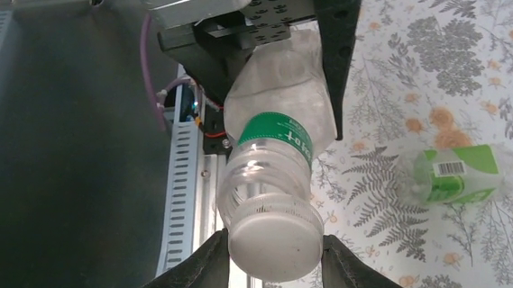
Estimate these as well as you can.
### Determine the left-right offset of the green label @ (268, 125) from the fingertips.
Left 0.5 cm.

### How far is the green label @ (268, 125) beyond where the jaws currently end, along the gripper axis?
Approximately 5.5 cm.

### What is the distance that the fingertips are from the white cap @ (276, 229)?
Approximately 1.7 cm.

